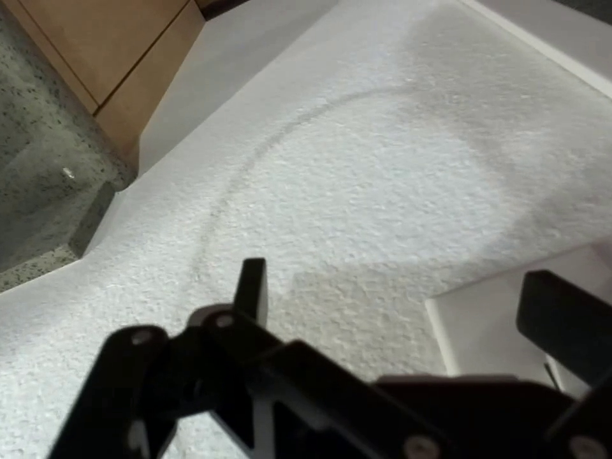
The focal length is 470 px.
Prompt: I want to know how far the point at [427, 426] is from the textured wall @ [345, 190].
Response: roughly 9.0 inches

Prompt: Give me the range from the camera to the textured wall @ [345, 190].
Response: roughly 11.6 inches

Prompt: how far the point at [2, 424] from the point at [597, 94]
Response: roughly 14.9 inches

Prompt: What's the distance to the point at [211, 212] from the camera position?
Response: roughly 13.9 inches

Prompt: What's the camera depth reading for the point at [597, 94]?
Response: roughly 10.1 inches

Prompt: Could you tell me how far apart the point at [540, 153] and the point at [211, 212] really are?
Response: roughly 8.8 inches

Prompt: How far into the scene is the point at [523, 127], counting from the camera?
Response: roughly 10.4 inches

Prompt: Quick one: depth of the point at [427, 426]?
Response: roughly 2.9 inches

